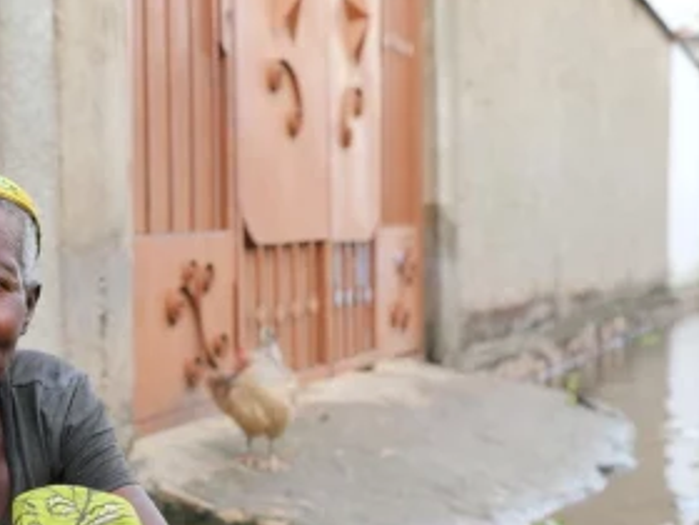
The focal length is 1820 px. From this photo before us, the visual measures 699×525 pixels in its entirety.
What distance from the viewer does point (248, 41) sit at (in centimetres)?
762

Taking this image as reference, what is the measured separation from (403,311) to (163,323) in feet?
11.7

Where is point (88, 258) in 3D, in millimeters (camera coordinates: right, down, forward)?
(-809, -12, 5628)

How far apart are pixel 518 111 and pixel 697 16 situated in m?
23.5

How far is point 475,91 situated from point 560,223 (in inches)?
132

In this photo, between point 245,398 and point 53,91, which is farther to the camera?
point 245,398

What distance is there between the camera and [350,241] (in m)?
9.17

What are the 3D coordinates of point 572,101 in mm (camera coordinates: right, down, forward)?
(1808, -1306, 15014)

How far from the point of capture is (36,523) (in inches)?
85.7

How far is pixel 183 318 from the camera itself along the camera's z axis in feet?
22.6

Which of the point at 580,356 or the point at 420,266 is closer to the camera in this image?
the point at 420,266

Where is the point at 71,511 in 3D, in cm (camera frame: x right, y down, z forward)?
(-34, 31, 224)

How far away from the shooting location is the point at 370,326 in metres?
9.59

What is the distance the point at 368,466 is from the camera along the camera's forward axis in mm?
6858

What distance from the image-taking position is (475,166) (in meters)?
11.1

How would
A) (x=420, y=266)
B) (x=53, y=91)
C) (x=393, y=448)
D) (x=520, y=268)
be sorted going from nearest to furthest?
(x=53, y=91)
(x=393, y=448)
(x=420, y=266)
(x=520, y=268)

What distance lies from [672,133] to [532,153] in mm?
10248

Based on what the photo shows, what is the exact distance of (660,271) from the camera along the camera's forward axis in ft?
70.3

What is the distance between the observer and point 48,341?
5105 millimetres

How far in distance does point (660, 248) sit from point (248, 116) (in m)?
14.5

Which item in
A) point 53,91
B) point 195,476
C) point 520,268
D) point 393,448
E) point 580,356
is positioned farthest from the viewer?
point 580,356

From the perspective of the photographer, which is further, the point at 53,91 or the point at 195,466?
the point at 195,466

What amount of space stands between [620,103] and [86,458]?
15.9 metres
